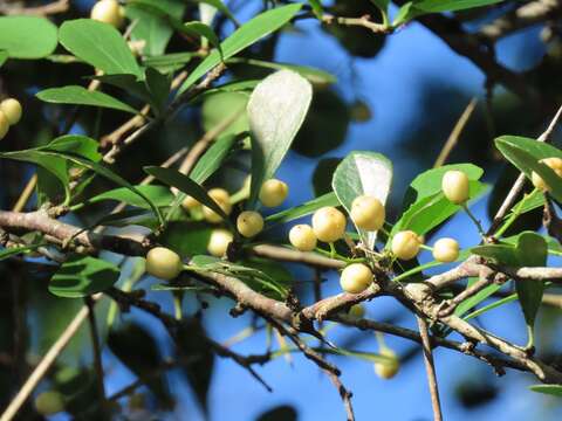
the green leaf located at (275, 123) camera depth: 32.2 centimeters
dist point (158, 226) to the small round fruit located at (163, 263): 1.7 centimeters
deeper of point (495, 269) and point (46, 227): Point (46, 227)
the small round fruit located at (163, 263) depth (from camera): 31.4 centimeters
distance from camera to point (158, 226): 33.0 centimeters
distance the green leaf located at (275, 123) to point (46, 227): 5.4 centimeters
